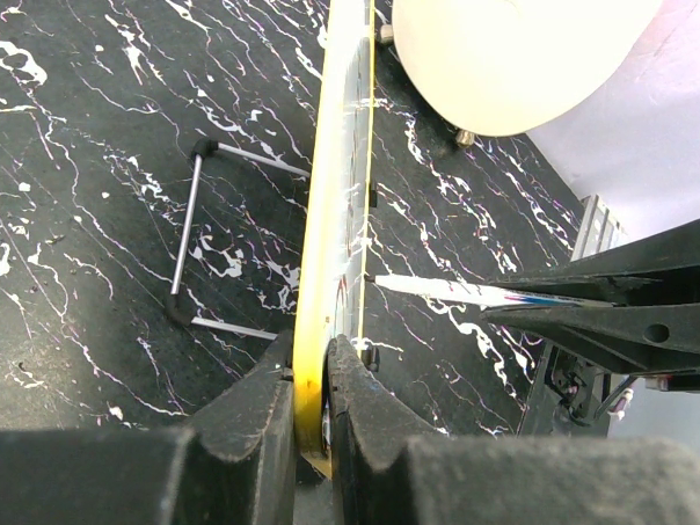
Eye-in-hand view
- What's the distance between the gripper's fingertips and the yellow-rimmed whiteboard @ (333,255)?
(a) 2.8 in
(b) 1.4 in
(c) 2.0 in
- b
